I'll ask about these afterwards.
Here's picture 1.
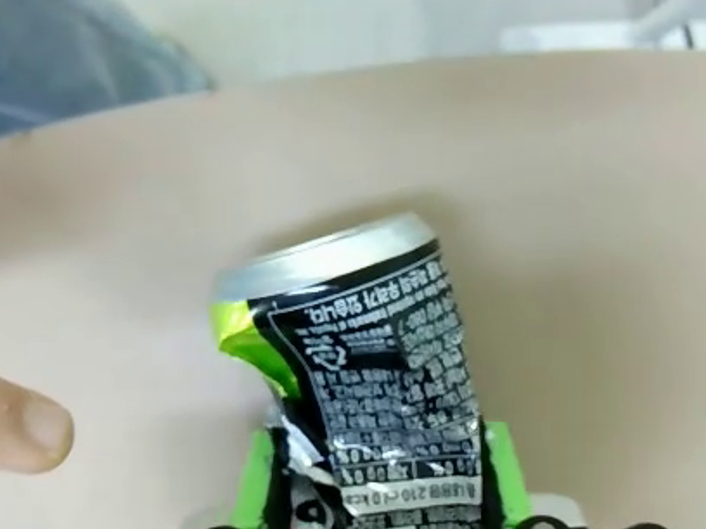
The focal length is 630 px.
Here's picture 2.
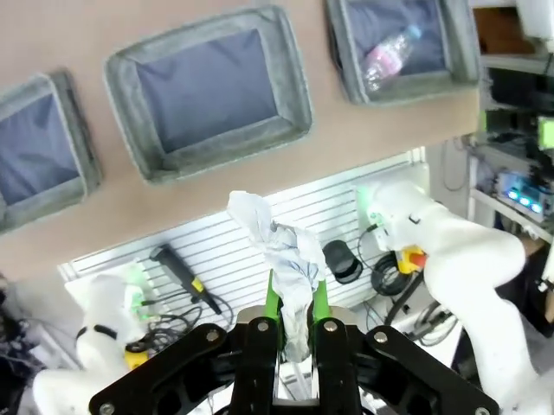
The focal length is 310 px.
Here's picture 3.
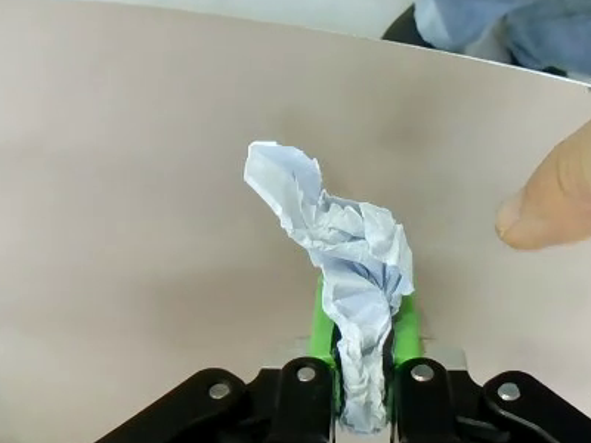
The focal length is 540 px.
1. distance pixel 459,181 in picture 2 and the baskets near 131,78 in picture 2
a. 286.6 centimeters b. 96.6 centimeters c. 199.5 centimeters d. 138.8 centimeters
c. 199.5 centimeters
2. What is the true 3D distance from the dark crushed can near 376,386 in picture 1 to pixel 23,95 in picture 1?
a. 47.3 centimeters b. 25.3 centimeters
a. 47.3 centimeters
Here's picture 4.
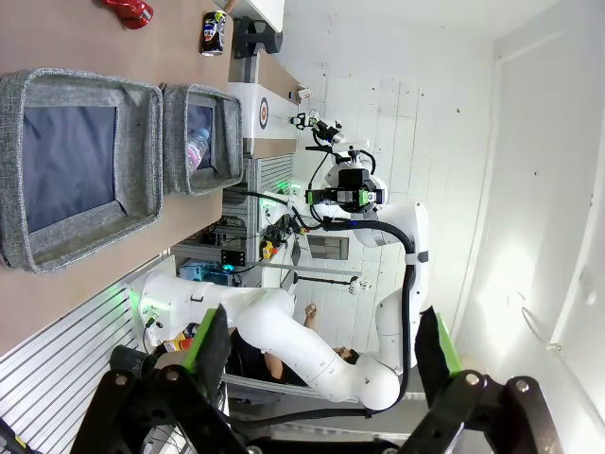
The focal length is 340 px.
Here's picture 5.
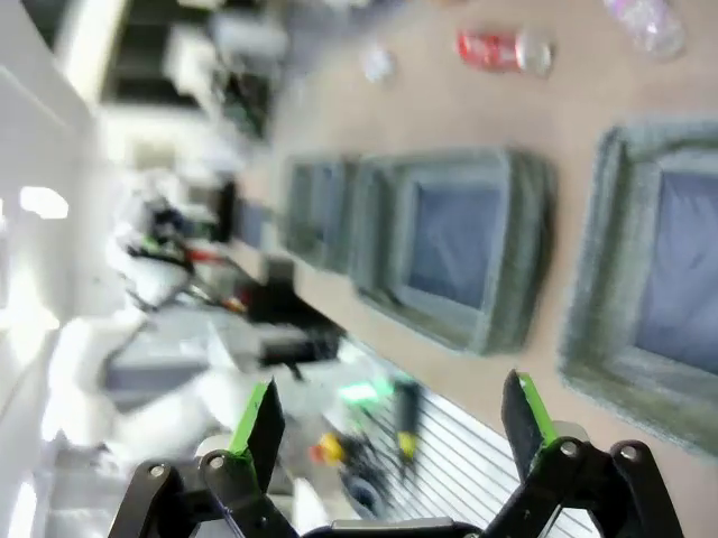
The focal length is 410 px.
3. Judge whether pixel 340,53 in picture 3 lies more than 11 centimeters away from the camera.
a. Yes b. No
a. Yes
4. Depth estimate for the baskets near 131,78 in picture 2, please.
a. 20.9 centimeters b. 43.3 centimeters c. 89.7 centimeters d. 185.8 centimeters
b. 43.3 centimeters
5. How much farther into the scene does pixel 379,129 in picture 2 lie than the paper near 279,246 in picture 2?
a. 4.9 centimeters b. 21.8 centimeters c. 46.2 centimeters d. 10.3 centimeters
c. 46.2 centimeters
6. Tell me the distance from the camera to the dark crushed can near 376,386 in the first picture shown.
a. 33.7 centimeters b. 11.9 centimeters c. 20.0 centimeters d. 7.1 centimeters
b. 11.9 centimeters
